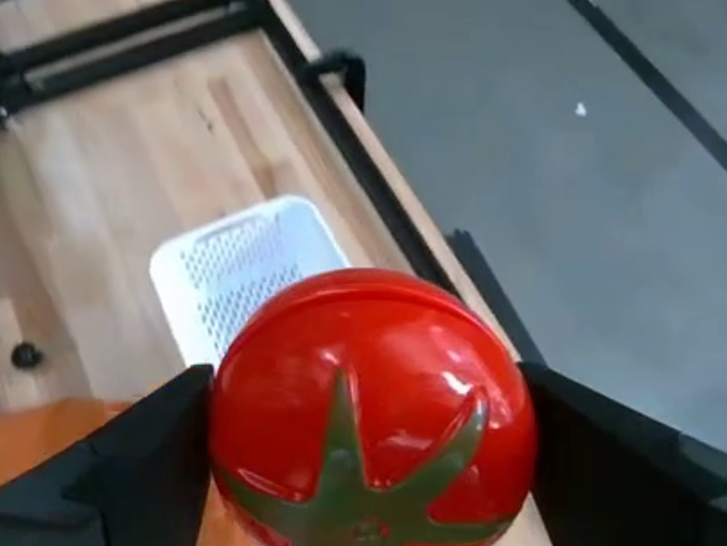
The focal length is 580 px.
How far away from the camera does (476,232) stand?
160.5 cm

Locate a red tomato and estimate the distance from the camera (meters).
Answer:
[370, 422], 0.081 meters

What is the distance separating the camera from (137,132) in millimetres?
622

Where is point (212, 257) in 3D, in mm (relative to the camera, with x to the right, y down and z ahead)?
(-135, -14, 511)

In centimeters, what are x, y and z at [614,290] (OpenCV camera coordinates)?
(64.5, 4.5, 156.1)

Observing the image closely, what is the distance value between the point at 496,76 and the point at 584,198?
0.48m

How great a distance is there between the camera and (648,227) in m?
1.65

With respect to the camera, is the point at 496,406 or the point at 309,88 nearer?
the point at 496,406

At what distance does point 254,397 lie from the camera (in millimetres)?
85

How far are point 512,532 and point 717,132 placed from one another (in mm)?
1756

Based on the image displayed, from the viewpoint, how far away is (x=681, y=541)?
65 mm

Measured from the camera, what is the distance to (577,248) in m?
1.61

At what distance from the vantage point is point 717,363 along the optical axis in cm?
149.3

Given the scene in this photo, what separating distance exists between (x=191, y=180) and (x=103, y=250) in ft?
0.38

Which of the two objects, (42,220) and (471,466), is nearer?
(471,466)

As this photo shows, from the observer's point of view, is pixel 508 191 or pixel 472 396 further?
pixel 508 191

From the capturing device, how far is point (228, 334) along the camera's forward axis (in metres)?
0.53

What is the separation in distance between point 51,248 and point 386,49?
153.2cm
